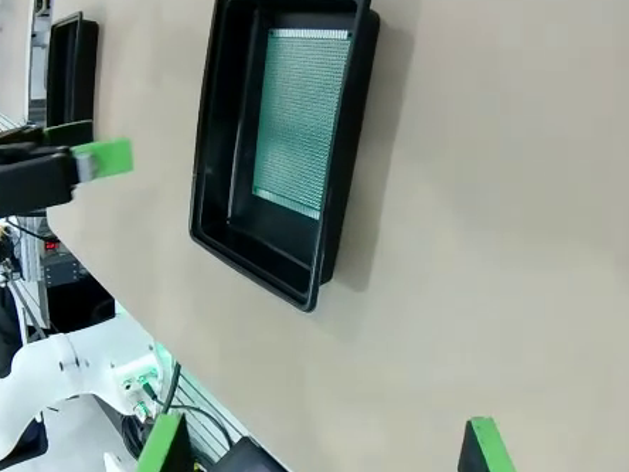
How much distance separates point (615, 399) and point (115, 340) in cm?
79.8

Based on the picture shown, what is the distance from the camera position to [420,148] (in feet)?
0.871

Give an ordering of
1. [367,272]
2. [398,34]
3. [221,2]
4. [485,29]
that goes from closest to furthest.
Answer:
[485,29], [398,34], [367,272], [221,2]

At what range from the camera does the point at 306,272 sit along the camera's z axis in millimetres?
331

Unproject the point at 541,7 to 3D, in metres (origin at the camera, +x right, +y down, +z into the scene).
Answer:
(0.104, -0.108, 0.203)

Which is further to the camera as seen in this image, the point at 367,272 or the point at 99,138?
the point at 99,138

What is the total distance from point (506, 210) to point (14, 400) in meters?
0.753

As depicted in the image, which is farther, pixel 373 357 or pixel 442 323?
pixel 373 357

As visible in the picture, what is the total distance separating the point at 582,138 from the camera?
20.0cm

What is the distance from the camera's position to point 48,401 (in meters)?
0.727

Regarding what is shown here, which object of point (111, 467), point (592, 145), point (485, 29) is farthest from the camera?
point (111, 467)

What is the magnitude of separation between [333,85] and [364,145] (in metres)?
0.043

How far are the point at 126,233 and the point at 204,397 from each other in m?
0.337

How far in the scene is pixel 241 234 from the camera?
1.250 feet

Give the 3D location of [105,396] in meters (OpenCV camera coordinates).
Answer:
(-0.373, 0.277, 0.816)

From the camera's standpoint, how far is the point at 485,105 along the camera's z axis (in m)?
0.234

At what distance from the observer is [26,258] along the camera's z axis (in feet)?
5.557

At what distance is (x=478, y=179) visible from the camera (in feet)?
0.795

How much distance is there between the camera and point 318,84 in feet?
1.016

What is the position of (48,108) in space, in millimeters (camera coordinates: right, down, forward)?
(-386, -194, 659)

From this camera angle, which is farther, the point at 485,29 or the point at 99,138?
the point at 99,138

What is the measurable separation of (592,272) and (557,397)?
65 mm

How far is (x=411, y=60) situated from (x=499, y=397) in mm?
185
